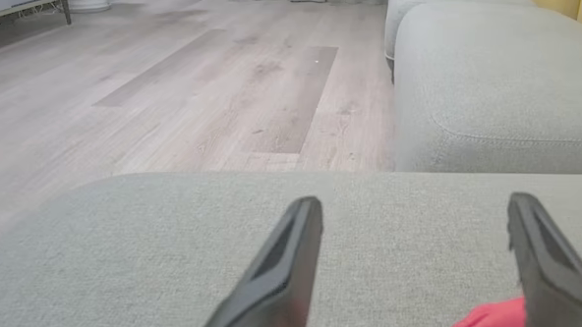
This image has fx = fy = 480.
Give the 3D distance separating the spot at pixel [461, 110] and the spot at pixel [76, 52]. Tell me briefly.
Just about 217.1cm.
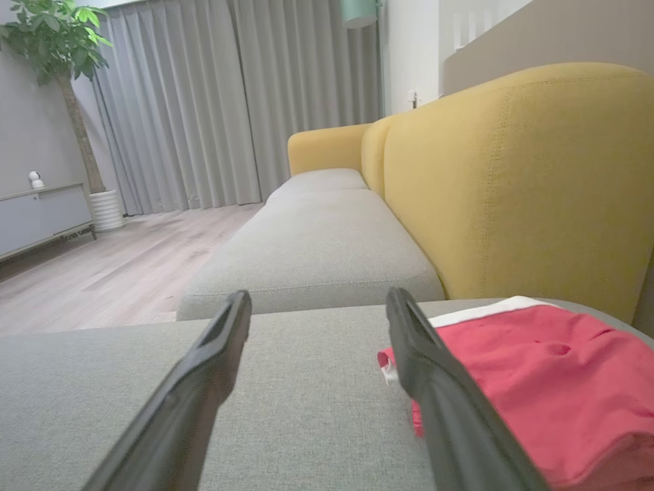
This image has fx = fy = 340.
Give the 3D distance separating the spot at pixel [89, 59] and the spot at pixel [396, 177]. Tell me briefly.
Just about 319.0cm.
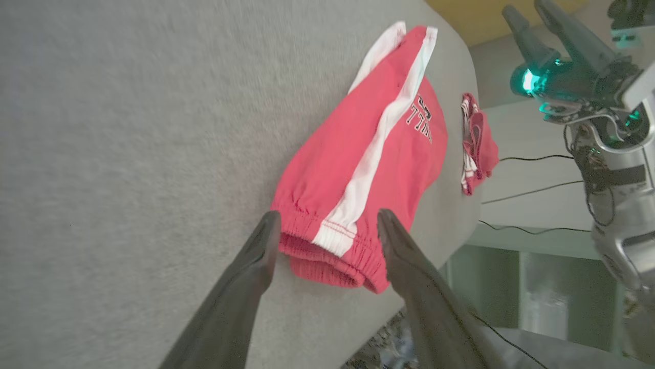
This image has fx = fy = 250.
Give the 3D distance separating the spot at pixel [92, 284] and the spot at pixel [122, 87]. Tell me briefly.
Just about 9.6cm.
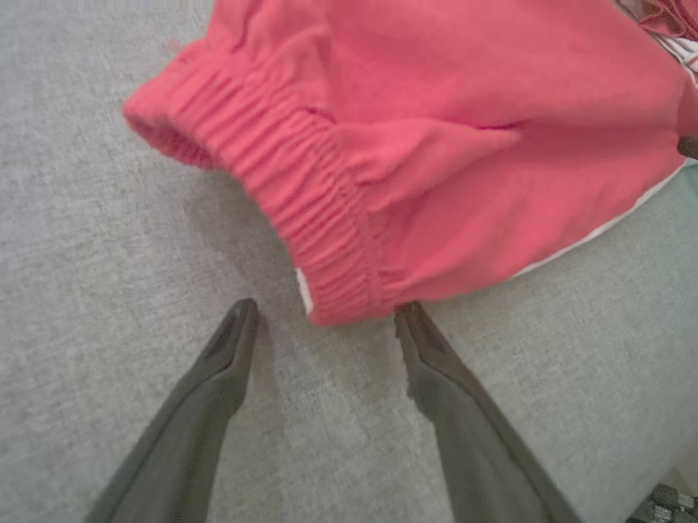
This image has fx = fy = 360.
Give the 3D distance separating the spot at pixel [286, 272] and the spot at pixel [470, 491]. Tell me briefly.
Just about 7.6cm.
